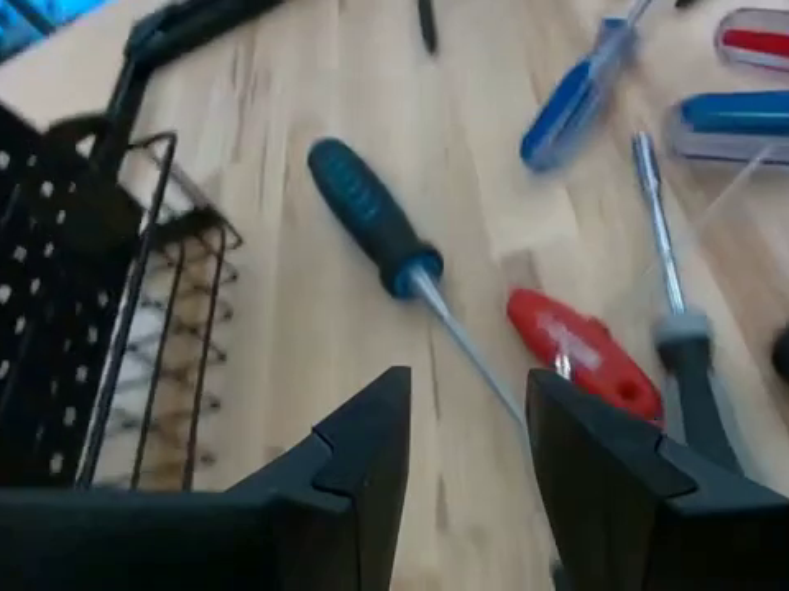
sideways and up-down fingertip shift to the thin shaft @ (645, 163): Right by 95 millimetres, up by 31 millimetres
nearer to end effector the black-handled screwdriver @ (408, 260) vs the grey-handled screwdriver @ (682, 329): The grey-handled screwdriver
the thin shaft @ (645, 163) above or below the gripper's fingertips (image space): Above
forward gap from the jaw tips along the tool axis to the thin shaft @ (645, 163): 163 millimetres
